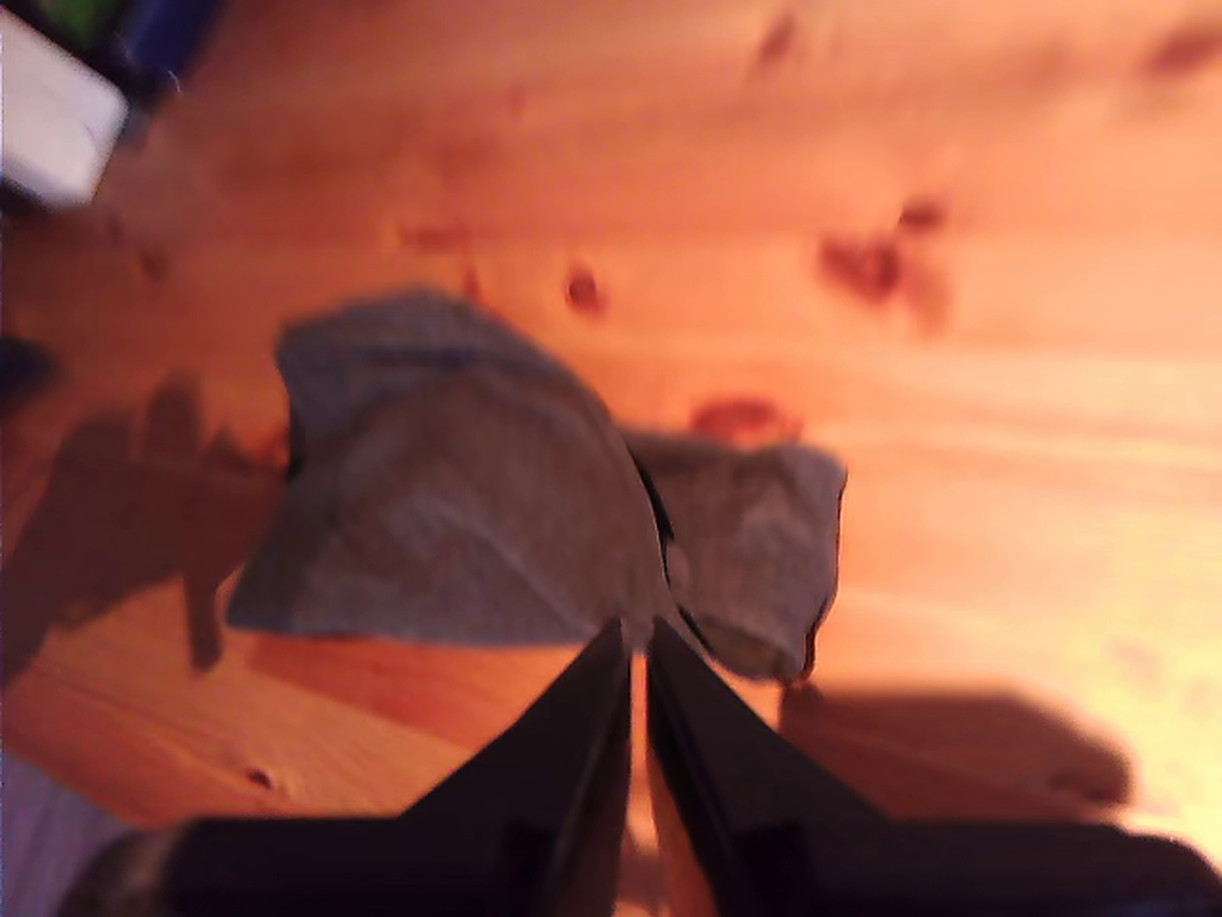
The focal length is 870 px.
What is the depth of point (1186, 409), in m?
0.278
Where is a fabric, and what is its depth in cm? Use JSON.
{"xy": [468, 505], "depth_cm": 37.5}
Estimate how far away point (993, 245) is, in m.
0.327
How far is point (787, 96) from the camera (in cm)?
39.8
